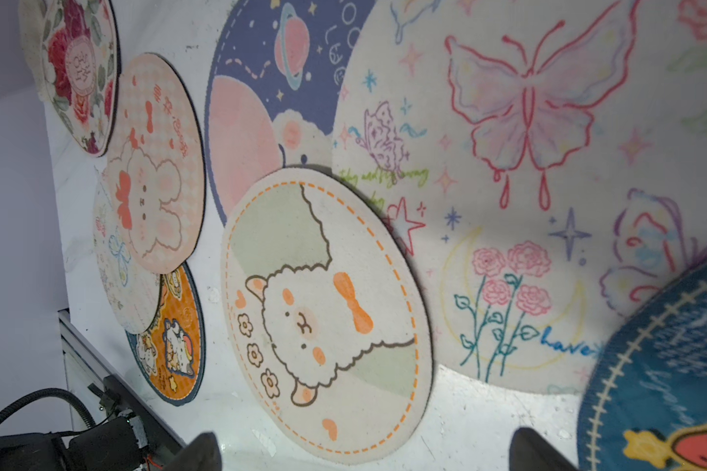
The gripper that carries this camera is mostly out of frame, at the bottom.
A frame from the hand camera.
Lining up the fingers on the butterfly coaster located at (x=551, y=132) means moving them 7.2 cm to the right and 7.3 cm up.
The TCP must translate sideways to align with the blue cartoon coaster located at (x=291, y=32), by 4.3 cm to the left.
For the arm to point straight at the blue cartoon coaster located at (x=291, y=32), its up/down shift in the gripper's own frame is 11.4 cm up.
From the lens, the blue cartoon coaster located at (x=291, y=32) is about 19.0 cm away.
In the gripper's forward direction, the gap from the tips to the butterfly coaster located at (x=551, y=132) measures 7.2 cm.
